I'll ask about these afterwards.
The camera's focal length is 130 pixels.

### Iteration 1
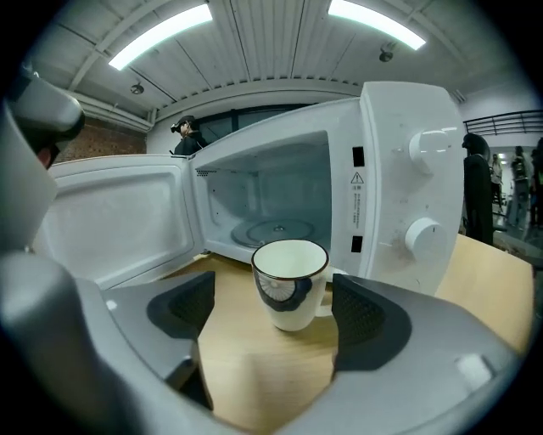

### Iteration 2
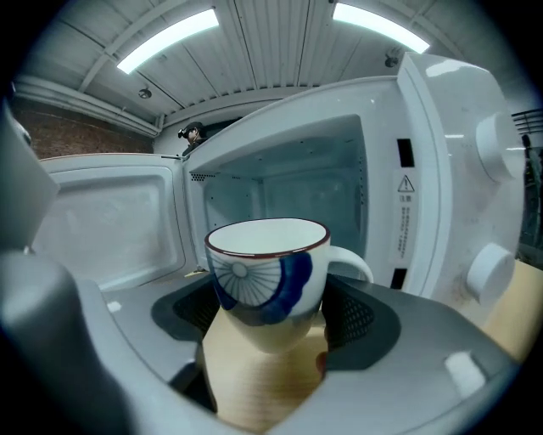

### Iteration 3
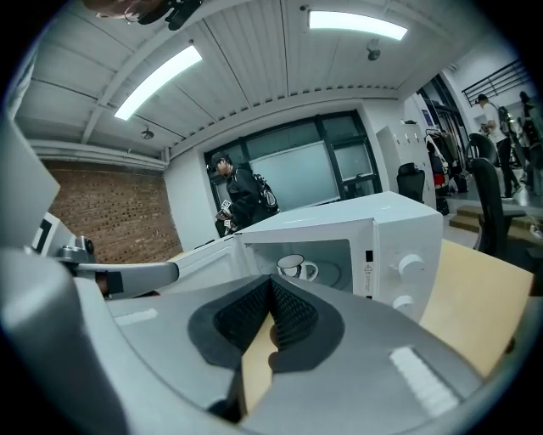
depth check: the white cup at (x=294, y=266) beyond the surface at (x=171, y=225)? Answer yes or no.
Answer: no
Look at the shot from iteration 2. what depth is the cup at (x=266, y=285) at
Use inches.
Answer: 2.7 inches
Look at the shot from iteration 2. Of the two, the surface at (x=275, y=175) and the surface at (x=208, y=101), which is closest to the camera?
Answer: the surface at (x=275, y=175)
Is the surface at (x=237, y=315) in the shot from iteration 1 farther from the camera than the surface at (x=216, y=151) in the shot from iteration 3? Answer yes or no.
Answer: no
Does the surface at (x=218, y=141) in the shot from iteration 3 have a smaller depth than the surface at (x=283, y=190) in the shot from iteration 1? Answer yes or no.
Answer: no
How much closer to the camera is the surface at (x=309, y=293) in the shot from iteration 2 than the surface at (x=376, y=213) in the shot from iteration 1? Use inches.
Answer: 1.1 inches
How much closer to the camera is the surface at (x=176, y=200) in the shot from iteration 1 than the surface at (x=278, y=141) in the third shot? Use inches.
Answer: 88.2 inches
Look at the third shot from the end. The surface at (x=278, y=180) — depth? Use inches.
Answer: 18.1 inches
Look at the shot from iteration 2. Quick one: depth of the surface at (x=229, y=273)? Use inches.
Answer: 2.8 inches
